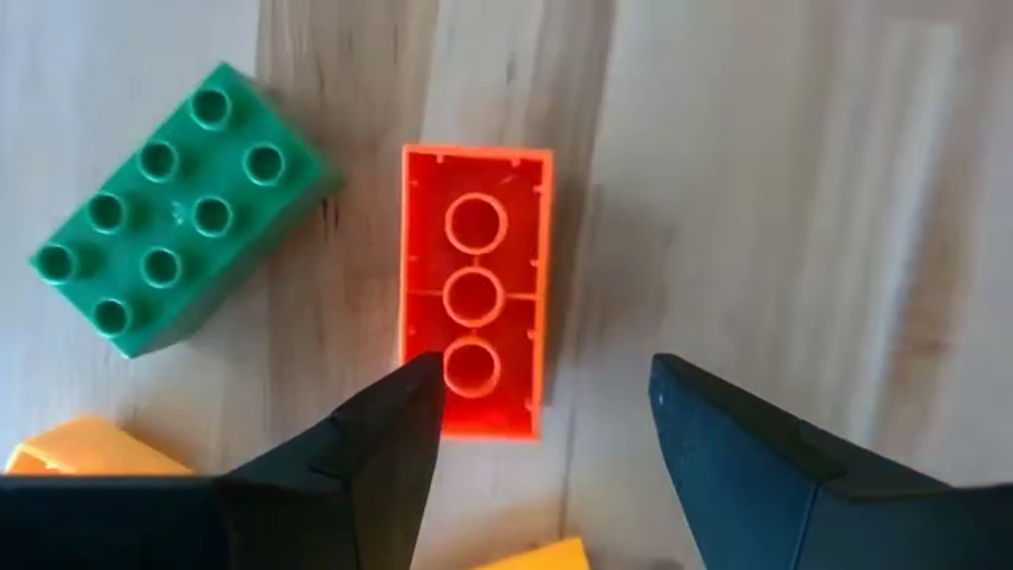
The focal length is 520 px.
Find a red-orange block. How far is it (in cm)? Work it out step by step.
Location: (477, 205)
Endpoints: (466, 436), (479, 147)
Span in pixels = √((479 - 466)² + (436 - 147)²) = 289 px
Real span ≈ 6.3 cm
Distance = focal length · real span / span in pixels = 520 · 6.3 / 289 = 11.3 cm
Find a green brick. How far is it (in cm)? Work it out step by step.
Location: (160, 244)
Endpoints: (88, 317), (283, 120)
Span in pixels = √((283 - 88)² + (317 - 120)²) = 277 px
Real span ≈ 6.0 cm
Distance = focal length · real span / span in pixels = 520 · 6.0 / 277 = 11.3 cm
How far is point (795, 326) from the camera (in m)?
0.136
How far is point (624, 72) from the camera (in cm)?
12.8
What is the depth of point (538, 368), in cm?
11.3
